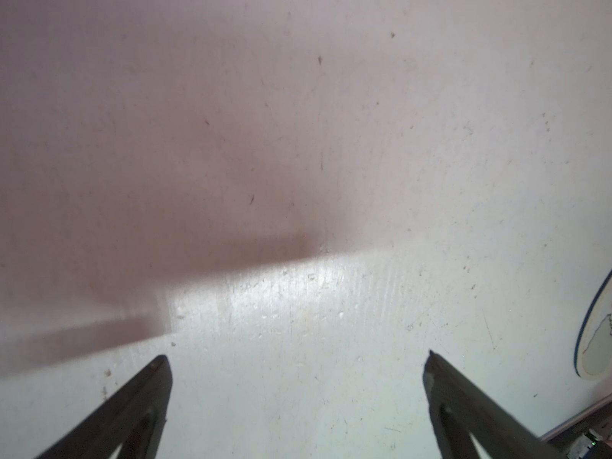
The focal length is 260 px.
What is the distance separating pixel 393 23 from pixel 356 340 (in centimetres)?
14.8

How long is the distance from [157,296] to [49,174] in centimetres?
5.2

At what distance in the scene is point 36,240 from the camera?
0.080m

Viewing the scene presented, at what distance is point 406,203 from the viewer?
138mm

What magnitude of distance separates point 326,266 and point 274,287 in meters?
0.028

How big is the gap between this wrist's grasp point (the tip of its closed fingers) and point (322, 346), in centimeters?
5.0

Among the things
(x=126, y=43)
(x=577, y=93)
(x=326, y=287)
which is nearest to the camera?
(x=126, y=43)

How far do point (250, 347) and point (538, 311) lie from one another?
0.248 m

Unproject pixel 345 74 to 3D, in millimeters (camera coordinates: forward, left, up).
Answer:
(105, -16, 59)

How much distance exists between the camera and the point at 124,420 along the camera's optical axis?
0.226ft

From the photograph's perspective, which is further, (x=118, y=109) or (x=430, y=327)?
(x=430, y=327)

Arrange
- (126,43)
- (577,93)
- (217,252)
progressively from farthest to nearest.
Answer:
(577,93)
(217,252)
(126,43)

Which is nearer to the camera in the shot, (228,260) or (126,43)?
(126,43)

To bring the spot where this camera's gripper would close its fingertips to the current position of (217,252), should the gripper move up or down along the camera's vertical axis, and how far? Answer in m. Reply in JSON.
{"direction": "up", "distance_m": 0.040}

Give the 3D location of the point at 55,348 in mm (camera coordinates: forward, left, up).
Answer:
(90, 92, -41)

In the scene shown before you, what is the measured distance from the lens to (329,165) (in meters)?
0.114

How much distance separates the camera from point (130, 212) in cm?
8.8

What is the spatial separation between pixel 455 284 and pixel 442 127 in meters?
0.096

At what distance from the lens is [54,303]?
8.6 centimetres

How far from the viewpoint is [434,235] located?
0.153 meters

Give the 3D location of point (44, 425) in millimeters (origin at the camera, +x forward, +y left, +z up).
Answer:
(96, 102, -72)

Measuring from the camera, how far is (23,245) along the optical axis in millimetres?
79

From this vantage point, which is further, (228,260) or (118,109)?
(228,260)

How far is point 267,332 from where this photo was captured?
12.6 centimetres

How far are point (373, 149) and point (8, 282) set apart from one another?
14.5cm

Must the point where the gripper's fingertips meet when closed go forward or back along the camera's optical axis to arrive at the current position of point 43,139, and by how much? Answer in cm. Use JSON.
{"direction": "back", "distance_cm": 2.2}

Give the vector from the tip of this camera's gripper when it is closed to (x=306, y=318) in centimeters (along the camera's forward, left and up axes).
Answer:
(3.7, -0.5, 0.7)
